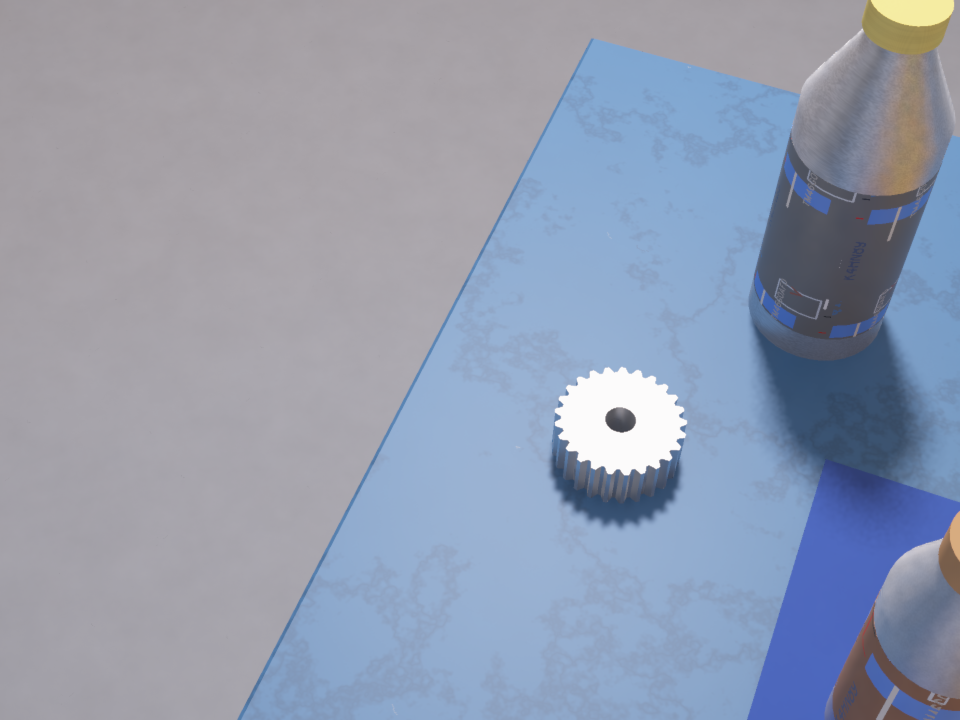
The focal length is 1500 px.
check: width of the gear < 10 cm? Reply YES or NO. YES.
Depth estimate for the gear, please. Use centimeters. The gear sits about 60.6 cm away.
